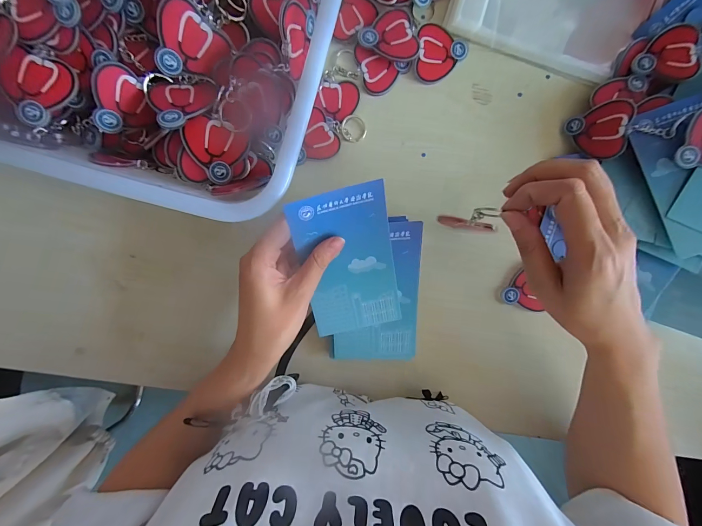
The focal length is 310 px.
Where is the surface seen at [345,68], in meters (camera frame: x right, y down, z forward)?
(-0.006, -0.190, 0.300)

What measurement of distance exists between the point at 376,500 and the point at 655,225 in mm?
333

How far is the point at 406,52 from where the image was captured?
0.948ft

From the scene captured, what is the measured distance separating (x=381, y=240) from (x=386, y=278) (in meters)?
0.038

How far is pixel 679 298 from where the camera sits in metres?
0.313

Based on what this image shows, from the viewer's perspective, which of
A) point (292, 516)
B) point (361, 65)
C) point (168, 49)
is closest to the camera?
point (292, 516)

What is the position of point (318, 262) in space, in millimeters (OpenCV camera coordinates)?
(-25, -1, 243)

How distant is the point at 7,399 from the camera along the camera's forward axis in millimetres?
624

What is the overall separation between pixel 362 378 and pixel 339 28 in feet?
1.130

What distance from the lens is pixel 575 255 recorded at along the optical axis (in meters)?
0.187

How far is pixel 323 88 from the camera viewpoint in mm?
298

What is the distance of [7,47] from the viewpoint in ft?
0.722

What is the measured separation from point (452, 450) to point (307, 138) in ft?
0.948

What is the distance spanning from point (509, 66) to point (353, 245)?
0.246m

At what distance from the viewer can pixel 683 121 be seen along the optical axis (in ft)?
0.885

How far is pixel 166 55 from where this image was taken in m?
0.236

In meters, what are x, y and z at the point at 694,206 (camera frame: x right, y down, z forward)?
(0.302, -0.050, 0.271)

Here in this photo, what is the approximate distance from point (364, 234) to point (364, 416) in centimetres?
14.7

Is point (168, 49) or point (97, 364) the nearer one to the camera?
point (168, 49)

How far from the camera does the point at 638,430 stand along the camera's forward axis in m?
0.235

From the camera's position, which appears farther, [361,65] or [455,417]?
[361,65]

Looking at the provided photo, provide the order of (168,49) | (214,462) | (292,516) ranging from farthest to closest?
1. (168,49)
2. (214,462)
3. (292,516)

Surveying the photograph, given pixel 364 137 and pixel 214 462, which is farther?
pixel 364 137
